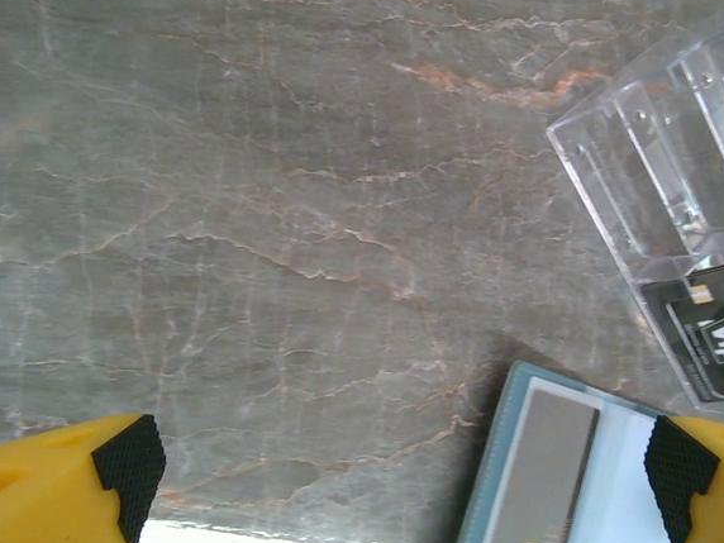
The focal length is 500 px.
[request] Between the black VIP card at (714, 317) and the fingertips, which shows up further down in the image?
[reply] the fingertips
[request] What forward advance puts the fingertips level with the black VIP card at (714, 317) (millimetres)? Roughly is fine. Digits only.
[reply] 158
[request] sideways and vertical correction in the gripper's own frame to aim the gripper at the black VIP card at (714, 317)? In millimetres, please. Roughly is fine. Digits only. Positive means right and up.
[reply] (+167, -74)
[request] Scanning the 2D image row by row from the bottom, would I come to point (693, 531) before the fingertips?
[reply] yes
